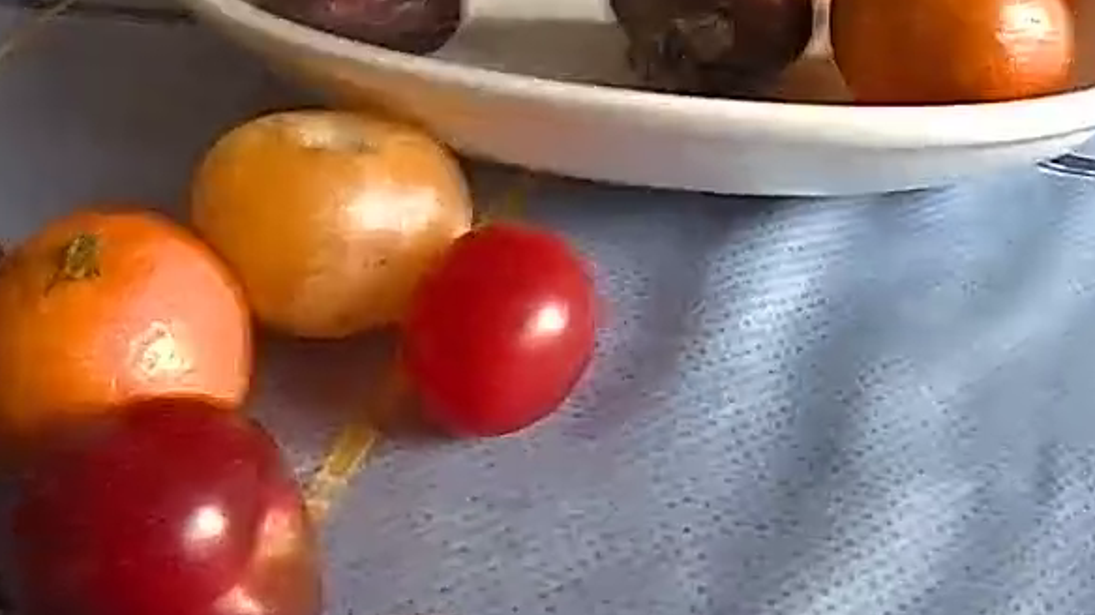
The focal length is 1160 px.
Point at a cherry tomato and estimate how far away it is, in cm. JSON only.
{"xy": [503, 314], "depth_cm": 16.1}
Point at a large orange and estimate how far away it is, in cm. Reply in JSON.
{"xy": [107, 304], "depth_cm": 15.5}
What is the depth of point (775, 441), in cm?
16.9
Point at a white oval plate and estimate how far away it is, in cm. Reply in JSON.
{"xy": [535, 85], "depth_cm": 16.9}
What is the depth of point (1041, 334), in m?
0.177
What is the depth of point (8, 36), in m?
0.295
